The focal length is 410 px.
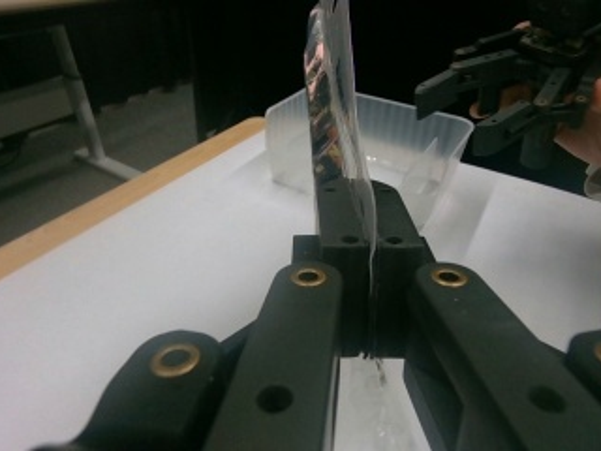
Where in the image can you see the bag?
(333, 104)

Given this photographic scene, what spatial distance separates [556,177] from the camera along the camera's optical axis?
591 millimetres

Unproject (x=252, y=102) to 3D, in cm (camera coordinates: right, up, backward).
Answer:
(-16.0, 41.7, -139.6)

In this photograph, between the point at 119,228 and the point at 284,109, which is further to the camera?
the point at 284,109

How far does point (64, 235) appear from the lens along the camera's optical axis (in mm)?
462

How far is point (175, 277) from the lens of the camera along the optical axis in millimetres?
407

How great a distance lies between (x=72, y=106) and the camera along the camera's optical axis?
1.70 metres

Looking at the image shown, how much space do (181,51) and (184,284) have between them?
267.8 cm

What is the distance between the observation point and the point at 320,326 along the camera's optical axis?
0.211ft

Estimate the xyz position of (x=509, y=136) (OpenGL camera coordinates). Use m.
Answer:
(0.135, 0.057, -0.253)

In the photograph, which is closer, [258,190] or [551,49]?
[551,49]

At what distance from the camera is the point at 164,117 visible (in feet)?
7.78

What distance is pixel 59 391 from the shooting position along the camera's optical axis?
0.31m

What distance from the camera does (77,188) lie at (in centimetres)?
172.9

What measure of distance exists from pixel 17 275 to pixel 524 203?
584 mm

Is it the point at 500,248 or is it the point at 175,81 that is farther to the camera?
the point at 175,81

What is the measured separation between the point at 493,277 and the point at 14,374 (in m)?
0.43

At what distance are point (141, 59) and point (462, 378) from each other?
9.242ft
